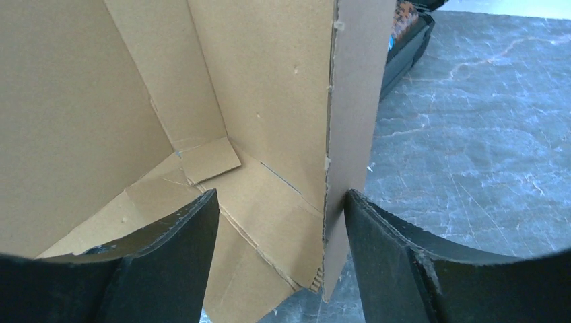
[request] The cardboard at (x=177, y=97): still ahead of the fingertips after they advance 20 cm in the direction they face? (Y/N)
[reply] N
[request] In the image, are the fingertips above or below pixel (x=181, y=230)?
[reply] above
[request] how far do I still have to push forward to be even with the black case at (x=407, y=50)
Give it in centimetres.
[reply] about 22.4 cm
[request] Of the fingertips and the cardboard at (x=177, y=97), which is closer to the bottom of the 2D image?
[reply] the fingertips
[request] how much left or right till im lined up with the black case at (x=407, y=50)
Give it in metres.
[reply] 0.142 m right
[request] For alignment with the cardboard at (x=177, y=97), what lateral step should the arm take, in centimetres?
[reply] 9.7 cm left
